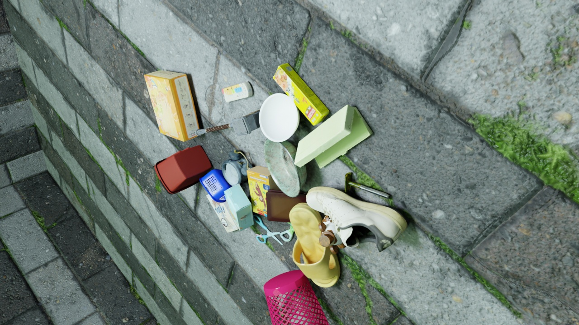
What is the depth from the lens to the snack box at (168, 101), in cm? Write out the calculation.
Edges: (163, 70), (184, 141)
Physical size across the line of sight ~ 22.6 cm
Size in the image = sqrt((184 - 163)**2 + (141 - 70)**2) = 74 px
Focal length ~ 420 px
Distance from the camera = focal length * physical size / size in the image = 420 * 22.6 / 74 = 128.3 cm
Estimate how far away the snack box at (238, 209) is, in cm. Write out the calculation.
Edges: (230, 187), (250, 226)
Physical size across the line of sight ~ 12.9 cm
Size in the image = sqrt((250 - 230)**2 + (226 - 187)**2) = 44 px
Distance from the camera = focal length * physical size / size in the image = 420 * 12.9 / 44 = 123.1 cm
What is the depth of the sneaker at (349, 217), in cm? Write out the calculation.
Edges: (306, 194), (405, 229)
Physical size across the line of sight ~ 22.7 cm
Size in the image = sqrt((405 - 306)**2 + (229 - 194)**2) = 105 px
Distance from the camera = focal length * physical size / size in the image = 420 * 22.7 / 105 = 90.8 cm
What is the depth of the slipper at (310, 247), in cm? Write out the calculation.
Edges: (295, 204), (328, 287)
Physical size across the line of sight ~ 22.7 cm
Size in the image = sqrt((328 - 295)**2 + (287 - 204)**2) = 89 px
Distance from the camera = focal length * physical size / size in the image = 420 * 22.7 / 89 = 107.1 cm
